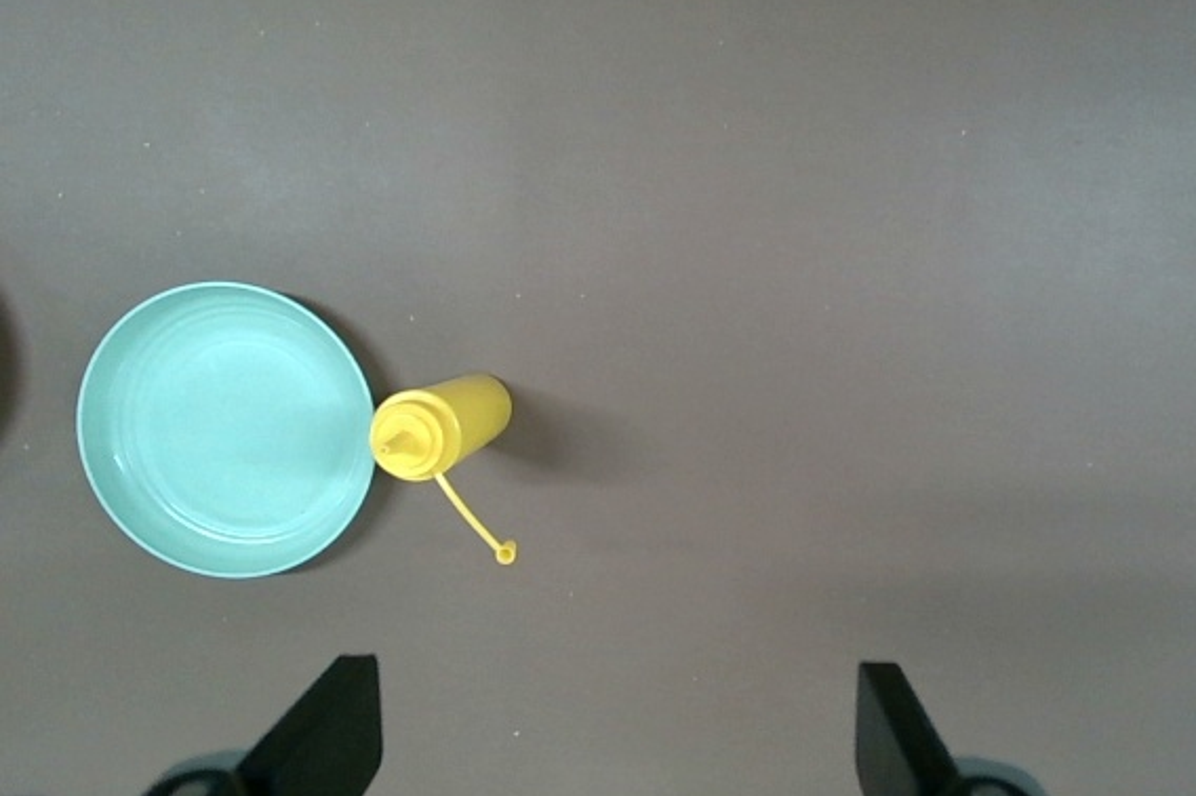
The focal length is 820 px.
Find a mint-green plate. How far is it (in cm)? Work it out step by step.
Pixel: (226, 409)
Edges: (224, 283), (224, 575)
Size in the image = 575 − 283 = 292 px
Actual size ≈ 19.6 cm
Distance = focal length × actual size / size in the image = 820 × 19.6 / 292 = 55.0 cm
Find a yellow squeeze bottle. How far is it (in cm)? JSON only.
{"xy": [424, 430], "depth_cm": 41.1}
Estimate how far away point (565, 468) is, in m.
0.562
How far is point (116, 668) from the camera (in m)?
0.577
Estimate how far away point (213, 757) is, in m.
0.583
